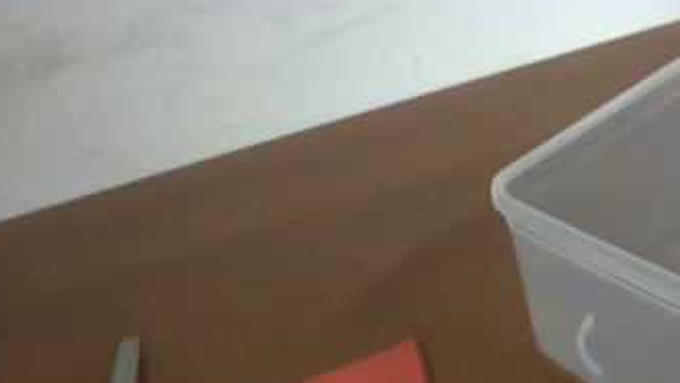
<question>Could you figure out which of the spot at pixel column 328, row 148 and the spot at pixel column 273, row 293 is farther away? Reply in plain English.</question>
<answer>Of the spot at pixel column 328, row 148 and the spot at pixel column 273, row 293, the one farther from the camera is the spot at pixel column 328, row 148.</answer>
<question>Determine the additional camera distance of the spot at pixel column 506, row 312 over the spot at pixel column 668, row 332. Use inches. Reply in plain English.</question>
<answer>Compared with the spot at pixel column 668, row 332, the spot at pixel column 506, row 312 is farther from the lens by 5.0 in.</answer>
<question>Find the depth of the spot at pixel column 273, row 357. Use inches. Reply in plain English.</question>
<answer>The range from the camera to the spot at pixel column 273, row 357 is 14.9 in.</answer>
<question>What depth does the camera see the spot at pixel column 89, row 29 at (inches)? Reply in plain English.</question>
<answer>The spot at pixel column 89, row 29 appears at a camera distance of 22.7 in.</answer>
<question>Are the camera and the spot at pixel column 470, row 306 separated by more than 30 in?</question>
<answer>no</answer>
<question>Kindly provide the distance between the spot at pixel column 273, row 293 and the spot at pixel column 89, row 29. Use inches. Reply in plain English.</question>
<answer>The spot at pixel column 273, row 293 and the spot at pixel column 89, row 29 are 11.7 in apart.</answer>
